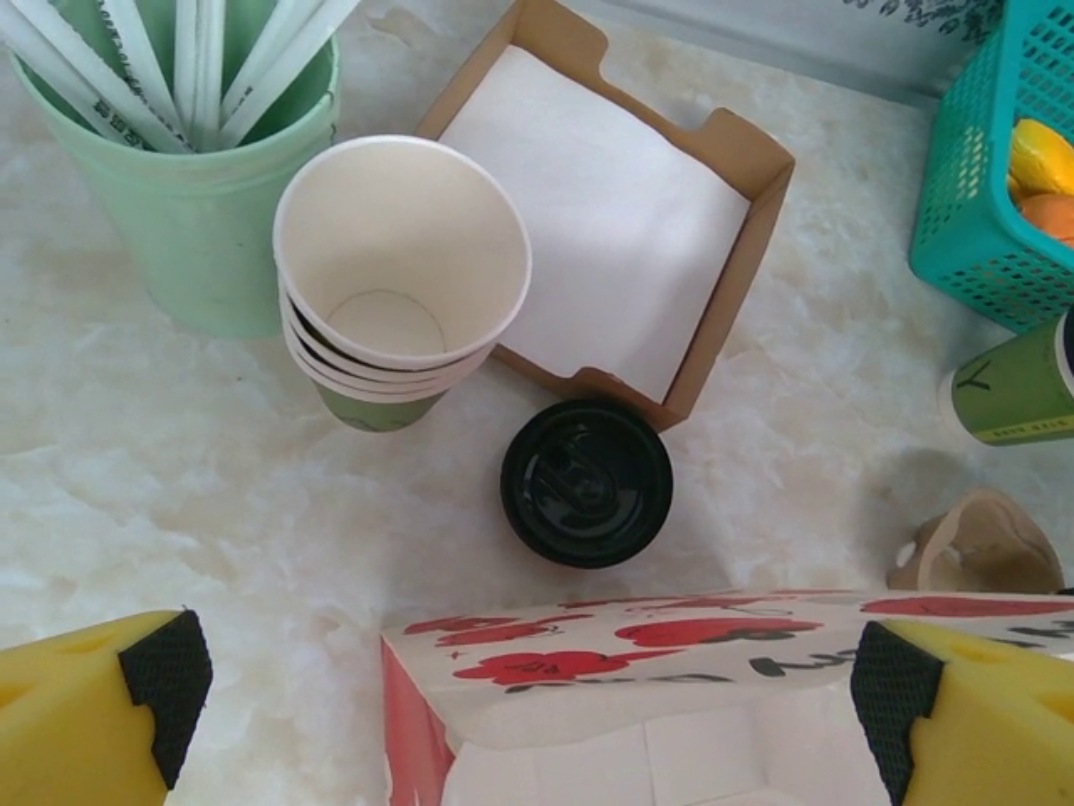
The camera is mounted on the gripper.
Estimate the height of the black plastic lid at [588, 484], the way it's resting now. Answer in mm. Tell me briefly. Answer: It's 47 mm tall.
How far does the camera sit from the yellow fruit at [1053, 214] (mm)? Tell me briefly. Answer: Roughly 448 mm.
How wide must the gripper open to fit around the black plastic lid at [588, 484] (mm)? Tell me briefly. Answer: Approximately 89 mm.
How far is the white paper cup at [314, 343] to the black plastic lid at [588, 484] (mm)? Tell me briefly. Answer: It comes to 183 mm.
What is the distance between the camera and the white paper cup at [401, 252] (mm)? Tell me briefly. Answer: Its depth is about 297 mm.
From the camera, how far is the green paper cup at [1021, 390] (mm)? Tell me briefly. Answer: About 412 mm from the camera.
